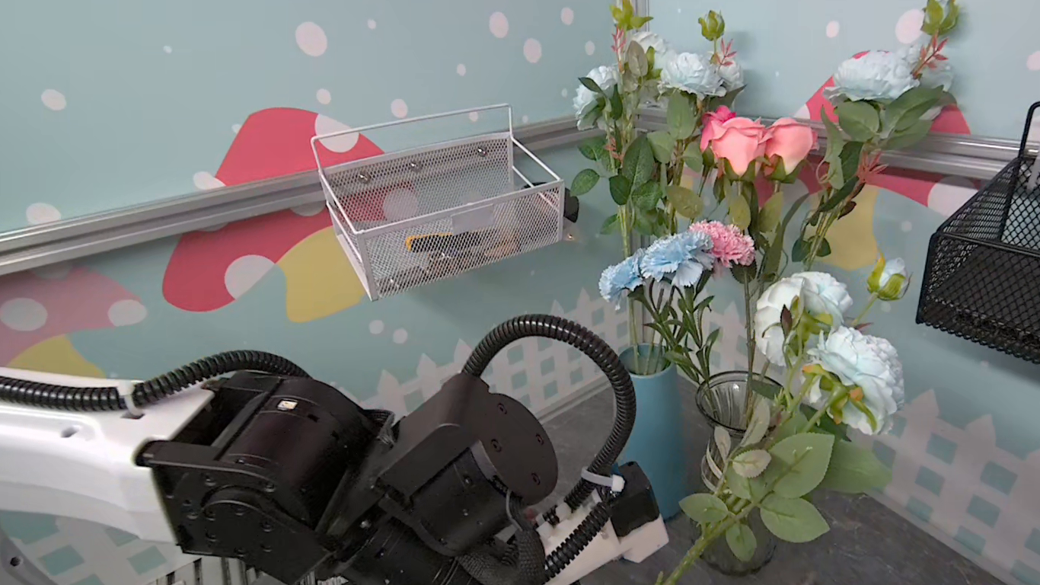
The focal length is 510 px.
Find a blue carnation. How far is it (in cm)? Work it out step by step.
Location: (679, 256)
Opposite edges: (641, 258), (713, 258)
Size in pixels = 713 − 641 = 72 px
Actual size ≈ 7.2 cm
Depth = focal length × actual size / size in pixels = 510 × 7.2 / 72 = 51.0 cm
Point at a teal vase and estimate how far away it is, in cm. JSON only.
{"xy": [654, 446], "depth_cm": 62.3}
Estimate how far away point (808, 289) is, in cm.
37.6
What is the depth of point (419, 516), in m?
0.25
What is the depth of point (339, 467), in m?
0.26
